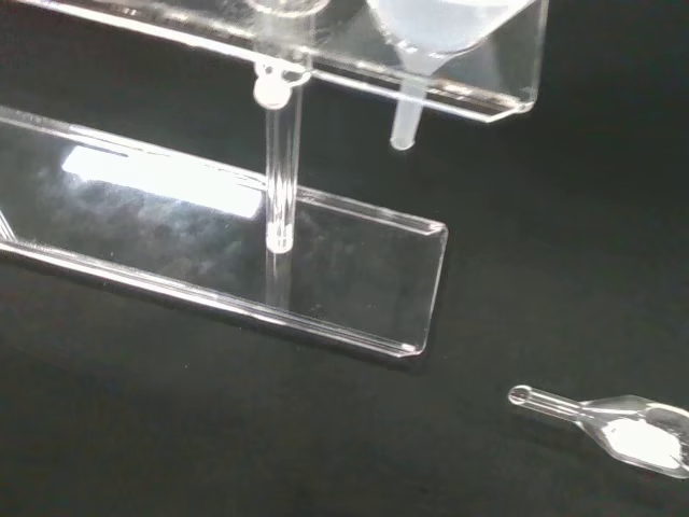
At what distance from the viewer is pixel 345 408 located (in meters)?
0.354

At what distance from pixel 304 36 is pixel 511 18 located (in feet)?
0.264

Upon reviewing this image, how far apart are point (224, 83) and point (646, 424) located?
13.91 inches

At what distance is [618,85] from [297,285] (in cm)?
32.0

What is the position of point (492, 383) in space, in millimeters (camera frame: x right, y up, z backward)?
(82, -70, -372)

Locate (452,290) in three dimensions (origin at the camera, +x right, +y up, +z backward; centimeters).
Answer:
(6.5, -1.9, -40.4)

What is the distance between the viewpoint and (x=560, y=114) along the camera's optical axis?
502mm

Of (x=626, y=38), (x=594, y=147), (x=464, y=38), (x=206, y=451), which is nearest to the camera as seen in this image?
(x=464, y=38)

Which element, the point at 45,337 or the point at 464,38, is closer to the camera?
the point at 464,38

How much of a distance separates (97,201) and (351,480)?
228 mm

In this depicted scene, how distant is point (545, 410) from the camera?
1.198 feet

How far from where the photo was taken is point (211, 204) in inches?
16.42

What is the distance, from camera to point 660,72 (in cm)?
54.3

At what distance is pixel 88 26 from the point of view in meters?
0.495

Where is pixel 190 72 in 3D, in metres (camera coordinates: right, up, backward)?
(-0.114, 0.136, -0.481)

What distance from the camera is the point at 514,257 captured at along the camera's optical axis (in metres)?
0.423

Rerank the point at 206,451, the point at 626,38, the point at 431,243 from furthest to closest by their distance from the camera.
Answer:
the point at 626,38 > the point at 431,243 > the point at 206,451

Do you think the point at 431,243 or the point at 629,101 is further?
the point at 629,101

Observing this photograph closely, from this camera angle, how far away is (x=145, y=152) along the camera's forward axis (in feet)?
1.429

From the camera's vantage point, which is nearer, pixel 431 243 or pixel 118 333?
pixel 118 333

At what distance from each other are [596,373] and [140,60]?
375 millimetres

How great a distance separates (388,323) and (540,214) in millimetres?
140

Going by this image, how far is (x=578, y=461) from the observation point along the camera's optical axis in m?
0.353
